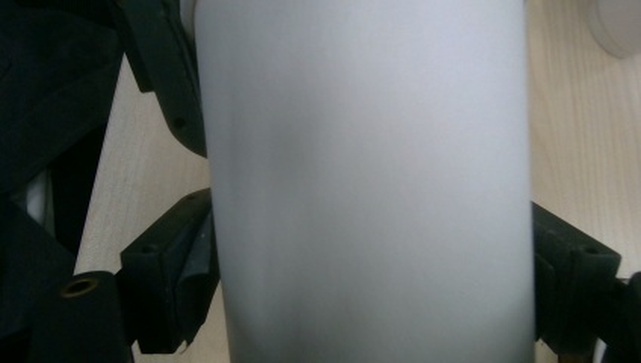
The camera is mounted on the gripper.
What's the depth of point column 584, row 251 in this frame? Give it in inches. I'd say 2.6in.
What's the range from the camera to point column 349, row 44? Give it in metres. Around 0.049m.
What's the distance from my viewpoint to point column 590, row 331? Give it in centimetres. Around 6.7cm.
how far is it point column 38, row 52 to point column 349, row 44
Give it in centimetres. I get 25.2cm.
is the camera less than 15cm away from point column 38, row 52 No.
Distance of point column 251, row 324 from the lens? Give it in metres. Point column 251, row 324 sits about 0.064m away.
